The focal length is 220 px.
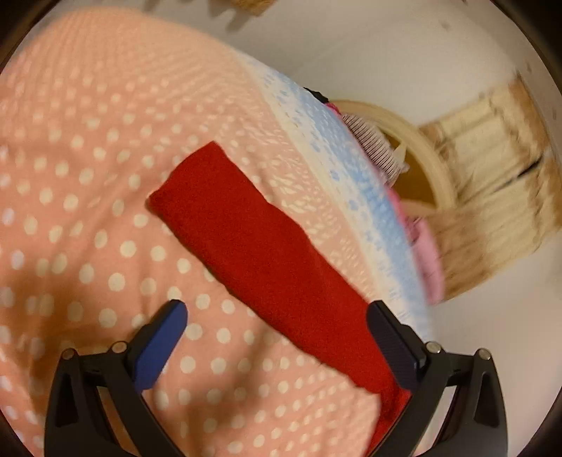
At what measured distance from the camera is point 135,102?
11.9 cm

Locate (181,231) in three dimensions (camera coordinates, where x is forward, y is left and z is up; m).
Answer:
(0.118, 0.055, 0.005)

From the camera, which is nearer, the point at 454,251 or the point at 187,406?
the point at 187,406

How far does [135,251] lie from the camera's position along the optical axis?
3.69 inches

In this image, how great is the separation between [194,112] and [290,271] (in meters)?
0.173

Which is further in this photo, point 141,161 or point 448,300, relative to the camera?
point 448,300

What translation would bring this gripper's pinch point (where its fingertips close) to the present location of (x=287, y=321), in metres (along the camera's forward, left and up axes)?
(0.024, -0.010, -0.026)

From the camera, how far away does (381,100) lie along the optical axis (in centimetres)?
141.4

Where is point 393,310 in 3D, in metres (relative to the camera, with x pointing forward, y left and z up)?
(0.386, -0.249, -0.147)

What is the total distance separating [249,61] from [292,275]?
20.36 inches

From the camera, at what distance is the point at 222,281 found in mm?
129

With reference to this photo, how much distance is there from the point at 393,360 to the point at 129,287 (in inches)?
4.96

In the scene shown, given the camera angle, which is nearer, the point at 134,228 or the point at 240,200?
the point at 134,228

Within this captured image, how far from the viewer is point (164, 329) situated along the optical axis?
0.080 m

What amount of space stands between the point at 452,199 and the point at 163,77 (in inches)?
79.02

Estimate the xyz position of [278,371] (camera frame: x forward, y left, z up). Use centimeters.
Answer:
(13.0, -0.2, -9.1)

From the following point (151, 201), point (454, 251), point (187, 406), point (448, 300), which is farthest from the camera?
point (448, 300)

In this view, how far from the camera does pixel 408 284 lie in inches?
24.84

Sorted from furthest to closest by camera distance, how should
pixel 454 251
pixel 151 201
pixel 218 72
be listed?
pixel 454 251
pixel 218 72
pixel 151 201

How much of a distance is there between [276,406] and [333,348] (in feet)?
0.287

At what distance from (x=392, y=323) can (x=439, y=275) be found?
1.645 metres

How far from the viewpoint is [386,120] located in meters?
1.435

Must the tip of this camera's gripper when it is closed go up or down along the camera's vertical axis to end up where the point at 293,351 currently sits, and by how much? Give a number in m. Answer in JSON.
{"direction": "down", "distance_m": 0.049}

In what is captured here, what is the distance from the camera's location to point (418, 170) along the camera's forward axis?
1.433 meters

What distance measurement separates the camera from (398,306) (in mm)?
429

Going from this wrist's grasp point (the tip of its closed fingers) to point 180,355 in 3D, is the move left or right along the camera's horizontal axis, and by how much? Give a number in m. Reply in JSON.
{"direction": "left", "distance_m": 0.047}

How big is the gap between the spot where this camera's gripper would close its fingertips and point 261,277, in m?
0.025
